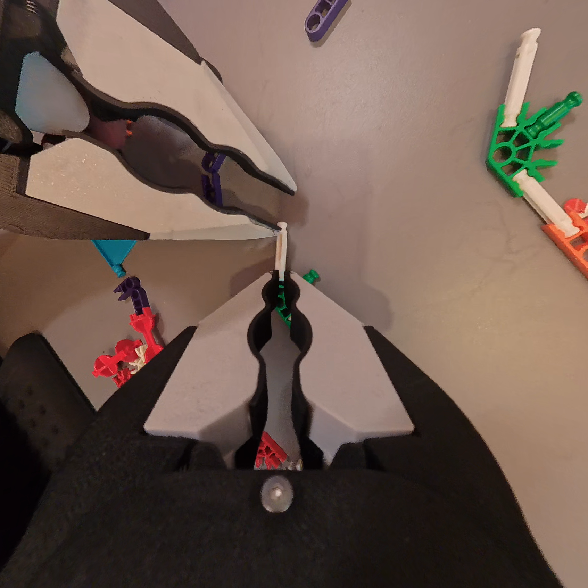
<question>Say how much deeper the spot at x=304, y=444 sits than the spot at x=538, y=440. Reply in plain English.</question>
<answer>It's 0.040m farther away.</answer>
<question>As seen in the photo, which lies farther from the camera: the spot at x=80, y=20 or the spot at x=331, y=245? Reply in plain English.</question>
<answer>The spot at x=331, y=245 sits farther back.</answer>
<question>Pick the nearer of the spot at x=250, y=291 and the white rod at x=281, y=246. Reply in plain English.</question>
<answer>The spot at x=250, y=291, it seems.</answer>
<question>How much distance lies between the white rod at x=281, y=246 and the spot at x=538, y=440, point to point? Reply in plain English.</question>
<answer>roughly 0.157m</answer>
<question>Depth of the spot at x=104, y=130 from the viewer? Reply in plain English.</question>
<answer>I'd estimate 0.131m.</answer>
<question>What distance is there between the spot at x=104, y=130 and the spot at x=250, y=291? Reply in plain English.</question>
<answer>Roughly 0.108m in a straight line.</answer>
